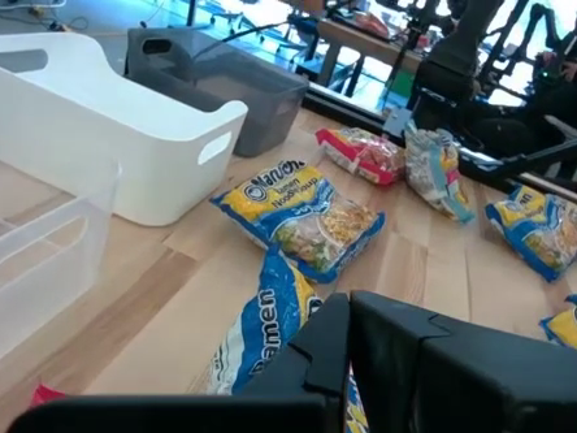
To point straight at the white bin at (x=63, y=111), the robot's hand shifts in its camera picture up.
The remaining forward travel before the fingers are even with the white bin at (x=63, y=111) is 21.1 cm.
Taken left-right from the claw, the white bin at (x=63, y=111) is located 18.4 cm to the left.
The blue-trimmed Maruchan packet at (x=285, y=206) is at a depth of 36.4 cm.
To reach the blue-trimmed Maruchan packet at (x=285, y=206), the hand has to go left.
